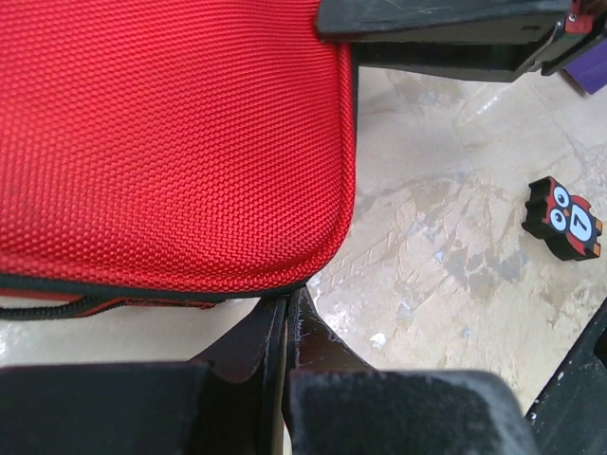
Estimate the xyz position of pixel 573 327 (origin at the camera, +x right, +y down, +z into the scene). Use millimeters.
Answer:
(210, 77, 292)

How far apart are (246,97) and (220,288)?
59 millimetres

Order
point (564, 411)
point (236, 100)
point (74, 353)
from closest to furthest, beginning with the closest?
point (236, 100) → point (74, 353) → point (564, 411)

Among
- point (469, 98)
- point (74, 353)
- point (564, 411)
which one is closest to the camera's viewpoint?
point (74, 353)

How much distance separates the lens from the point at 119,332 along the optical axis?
0.169 meters

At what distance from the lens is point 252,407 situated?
1.99 inches

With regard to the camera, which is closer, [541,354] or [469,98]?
[541,354]

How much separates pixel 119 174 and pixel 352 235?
15.7 centimetres

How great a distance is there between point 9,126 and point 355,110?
0.105 metres

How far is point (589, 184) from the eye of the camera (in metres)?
0.353

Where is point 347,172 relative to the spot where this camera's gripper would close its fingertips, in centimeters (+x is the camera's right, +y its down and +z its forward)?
(2.1, -4.4, -2.1)

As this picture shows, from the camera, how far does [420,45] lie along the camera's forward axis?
0.159 meters

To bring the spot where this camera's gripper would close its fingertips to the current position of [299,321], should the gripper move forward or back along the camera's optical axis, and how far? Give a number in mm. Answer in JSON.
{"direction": "back", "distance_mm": 46}

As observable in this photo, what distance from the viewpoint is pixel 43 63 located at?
0.095 meters

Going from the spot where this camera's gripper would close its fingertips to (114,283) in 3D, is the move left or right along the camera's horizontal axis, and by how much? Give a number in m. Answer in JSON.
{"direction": "left", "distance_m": 0.043}

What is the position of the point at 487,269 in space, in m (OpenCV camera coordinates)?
(0.130, 0.029, 0.270)

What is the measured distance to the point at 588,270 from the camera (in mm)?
318

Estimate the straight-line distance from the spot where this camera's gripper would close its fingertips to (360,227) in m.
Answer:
0.100

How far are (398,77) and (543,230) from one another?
0.550 feet

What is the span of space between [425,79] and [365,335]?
0.210 metres

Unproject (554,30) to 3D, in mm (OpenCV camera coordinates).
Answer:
(77, -63, 115)

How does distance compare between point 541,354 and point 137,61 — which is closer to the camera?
point 137,61

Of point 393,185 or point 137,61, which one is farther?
point 393,185

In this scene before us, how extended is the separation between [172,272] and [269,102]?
6.0 cm

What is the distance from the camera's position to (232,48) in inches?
4.62

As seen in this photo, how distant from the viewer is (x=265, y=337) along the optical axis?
0.090 meters

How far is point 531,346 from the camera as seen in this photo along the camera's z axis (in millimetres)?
268
